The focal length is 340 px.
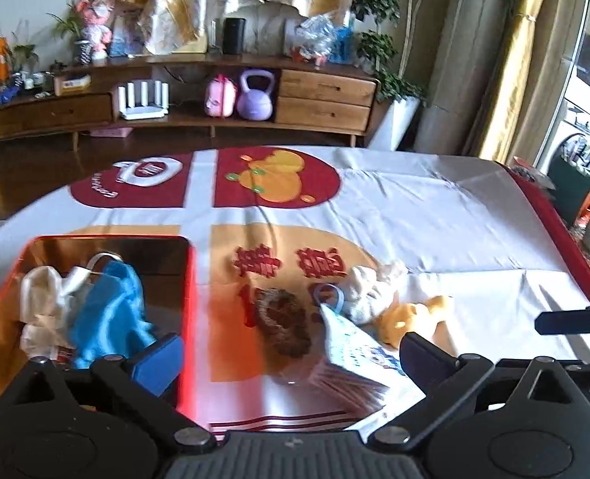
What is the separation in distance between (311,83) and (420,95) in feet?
2.23

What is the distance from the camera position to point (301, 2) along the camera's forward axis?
147.5 centimetres

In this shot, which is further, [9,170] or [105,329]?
[9,170]

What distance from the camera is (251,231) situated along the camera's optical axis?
43.7cm

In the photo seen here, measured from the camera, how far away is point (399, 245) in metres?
0.46

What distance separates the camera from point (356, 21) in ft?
5.34

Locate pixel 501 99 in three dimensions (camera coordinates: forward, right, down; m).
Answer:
(1.482, 1.112, -0.768)

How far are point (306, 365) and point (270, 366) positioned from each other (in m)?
0.03

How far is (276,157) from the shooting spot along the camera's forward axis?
62.9cm

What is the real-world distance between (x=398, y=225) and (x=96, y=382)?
0.48m

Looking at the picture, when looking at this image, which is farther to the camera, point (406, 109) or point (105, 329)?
point (406, 109)

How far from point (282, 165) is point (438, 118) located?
160.1cm

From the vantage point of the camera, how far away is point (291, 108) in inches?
65.80

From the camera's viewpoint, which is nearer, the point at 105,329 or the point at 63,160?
the point at 105,329

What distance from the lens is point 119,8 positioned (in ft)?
4.48

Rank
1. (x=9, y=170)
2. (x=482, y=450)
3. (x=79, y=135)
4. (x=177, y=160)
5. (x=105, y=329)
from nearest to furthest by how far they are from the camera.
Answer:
1. (x=482, y=450)
2. (x=105, y=329)
3. (x=177, y=160)
4. (x=9, y=170)
5. (x=79, y=135)

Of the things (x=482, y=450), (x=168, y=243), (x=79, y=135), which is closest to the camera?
(x=482, y=450)

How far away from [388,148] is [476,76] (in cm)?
70.6

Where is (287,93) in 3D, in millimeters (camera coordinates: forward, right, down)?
(1621, -37, -739)

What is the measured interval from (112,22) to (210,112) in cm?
83.7

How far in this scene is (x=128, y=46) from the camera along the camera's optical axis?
1.50 m

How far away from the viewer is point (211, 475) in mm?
46

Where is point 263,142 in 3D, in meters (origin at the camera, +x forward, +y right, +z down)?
(1.775, -0.166, -0.520)
